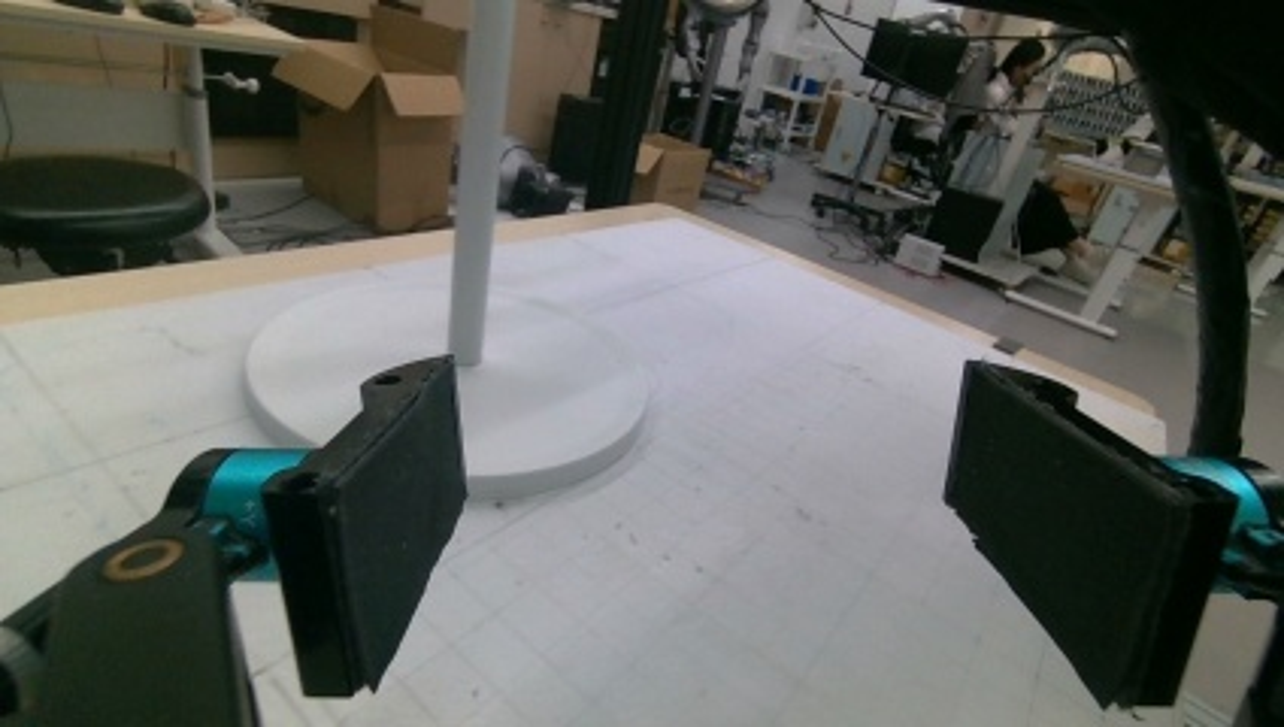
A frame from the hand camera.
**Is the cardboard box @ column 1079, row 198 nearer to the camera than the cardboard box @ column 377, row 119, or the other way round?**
Comparing the cardboard box @ column 377, row 119 and the cardboard box @ column 1079, row 198, the smaller distance from the camera belongs to the cardboard box @ column 377, row 119.

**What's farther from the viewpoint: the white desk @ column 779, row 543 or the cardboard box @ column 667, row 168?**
Depth comparison of the white desk @ column 779, row 543 and the cardboard box @ column 667, row 168: the farther is the cardboard box.

